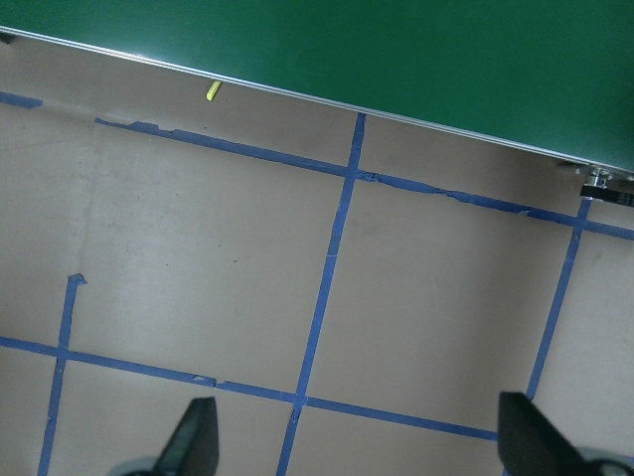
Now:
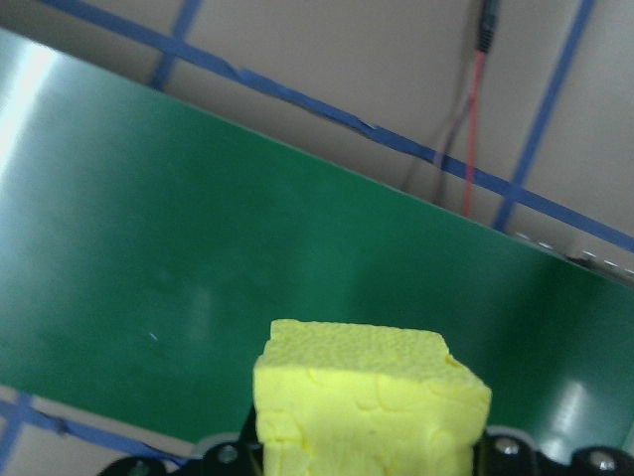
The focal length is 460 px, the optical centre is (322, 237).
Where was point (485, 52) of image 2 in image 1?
out of view
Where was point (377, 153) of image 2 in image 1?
out of view
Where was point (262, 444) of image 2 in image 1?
on the gripper
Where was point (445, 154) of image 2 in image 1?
out of view
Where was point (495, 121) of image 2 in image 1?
out of view
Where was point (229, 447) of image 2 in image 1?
on the gripper
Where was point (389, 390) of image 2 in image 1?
out of view
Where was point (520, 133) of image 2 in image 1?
out of view
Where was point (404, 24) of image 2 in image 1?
out of view
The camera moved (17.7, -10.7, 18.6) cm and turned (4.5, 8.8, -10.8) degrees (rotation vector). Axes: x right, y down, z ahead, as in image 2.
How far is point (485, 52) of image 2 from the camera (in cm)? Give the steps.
Same point in image 1: out of view, so can't triangulate
Depth by eye: about 30.5 cm
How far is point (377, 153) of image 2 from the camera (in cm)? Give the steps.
Same point in image 1: out of view, so can't triangulate
Depth by eye: about 30.4 cm
